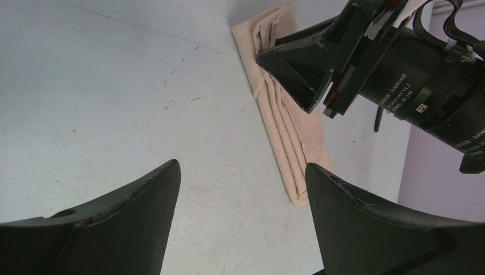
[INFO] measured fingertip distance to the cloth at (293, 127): 20.3 centimeters
